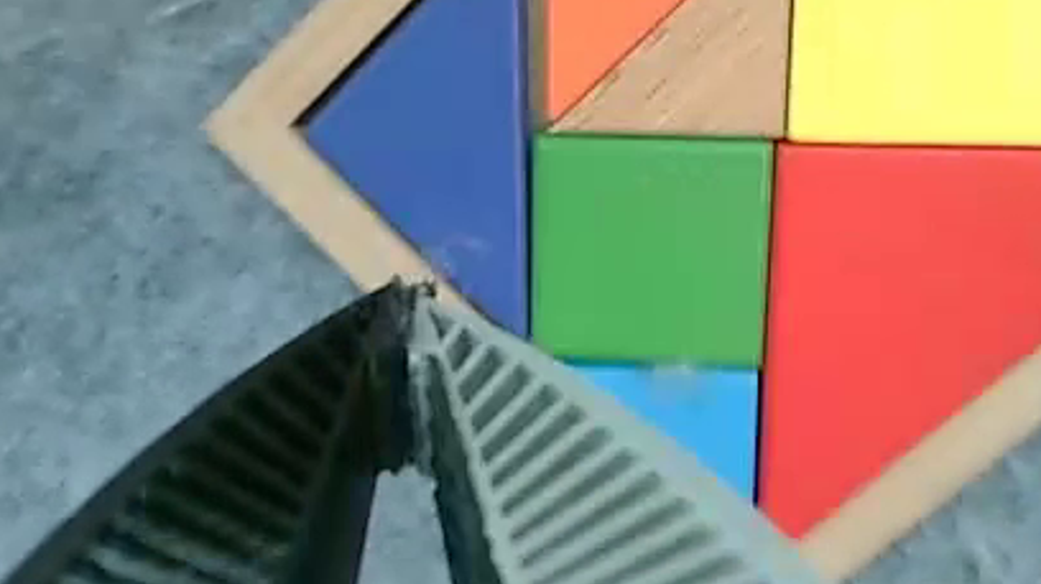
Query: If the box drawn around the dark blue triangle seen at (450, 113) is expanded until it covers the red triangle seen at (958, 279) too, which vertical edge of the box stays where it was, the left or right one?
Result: left
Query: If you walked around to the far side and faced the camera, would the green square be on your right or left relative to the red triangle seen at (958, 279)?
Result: right
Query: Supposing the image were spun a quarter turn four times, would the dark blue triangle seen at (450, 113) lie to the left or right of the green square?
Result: left
